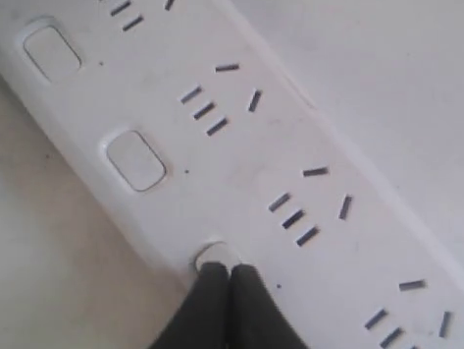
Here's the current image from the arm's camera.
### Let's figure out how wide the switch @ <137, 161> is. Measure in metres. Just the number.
0.012

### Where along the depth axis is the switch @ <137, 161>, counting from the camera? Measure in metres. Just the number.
0.141

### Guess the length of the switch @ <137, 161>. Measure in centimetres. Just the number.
1.8

